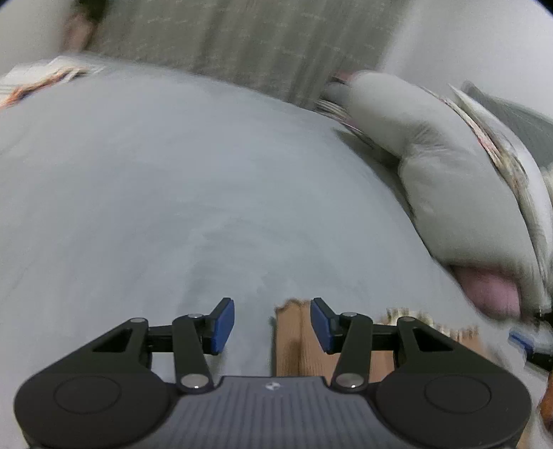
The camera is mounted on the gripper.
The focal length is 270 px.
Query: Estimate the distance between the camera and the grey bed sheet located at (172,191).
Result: 12.8 inches.
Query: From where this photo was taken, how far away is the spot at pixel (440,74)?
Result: 54.6 inches.
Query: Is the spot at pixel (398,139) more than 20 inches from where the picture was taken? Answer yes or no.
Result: Yes.
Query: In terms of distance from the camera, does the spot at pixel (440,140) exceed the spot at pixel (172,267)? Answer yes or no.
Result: Yes.
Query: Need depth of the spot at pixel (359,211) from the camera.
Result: 19.0 inches.
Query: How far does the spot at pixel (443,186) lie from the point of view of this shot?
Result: 18.4 inches.
